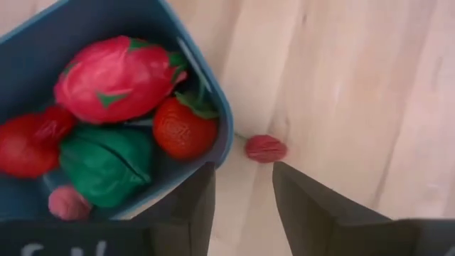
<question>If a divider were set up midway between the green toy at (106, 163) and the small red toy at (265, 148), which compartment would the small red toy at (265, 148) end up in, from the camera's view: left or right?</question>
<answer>Right.</answer>
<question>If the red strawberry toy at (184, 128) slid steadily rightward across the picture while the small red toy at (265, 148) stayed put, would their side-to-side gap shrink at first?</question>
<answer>Yes.</answer>
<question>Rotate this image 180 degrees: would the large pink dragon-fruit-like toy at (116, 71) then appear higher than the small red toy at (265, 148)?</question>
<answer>No.</answer>
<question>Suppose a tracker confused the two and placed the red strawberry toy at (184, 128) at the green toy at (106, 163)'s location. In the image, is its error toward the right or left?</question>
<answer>Left.</answer>
